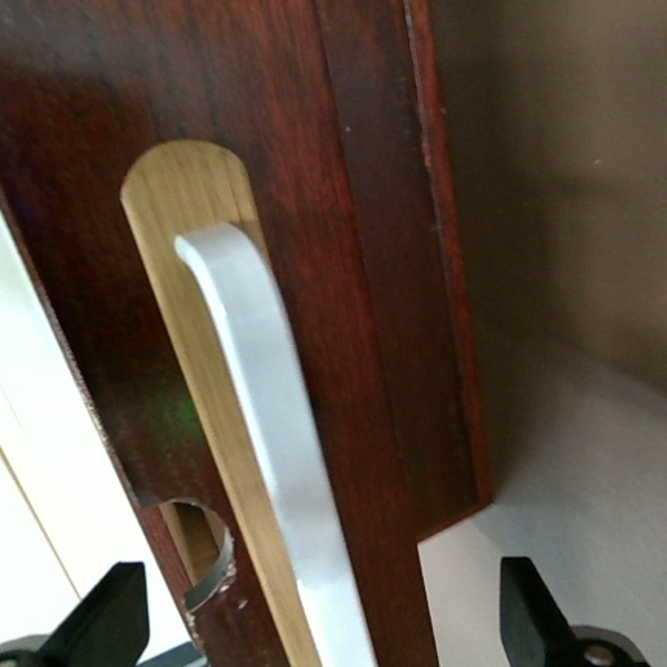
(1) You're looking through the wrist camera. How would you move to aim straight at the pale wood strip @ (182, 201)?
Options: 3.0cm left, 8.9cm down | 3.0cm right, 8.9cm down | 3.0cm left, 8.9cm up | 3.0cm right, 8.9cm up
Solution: 3.0cm left, 8.9cm up
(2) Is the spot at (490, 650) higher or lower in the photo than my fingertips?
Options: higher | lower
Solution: lower
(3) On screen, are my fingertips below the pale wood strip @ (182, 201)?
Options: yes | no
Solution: yes
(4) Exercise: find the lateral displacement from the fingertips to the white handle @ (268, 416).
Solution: 0.9cm left
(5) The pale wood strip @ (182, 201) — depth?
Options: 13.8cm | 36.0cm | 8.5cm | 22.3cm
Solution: 13.8cm
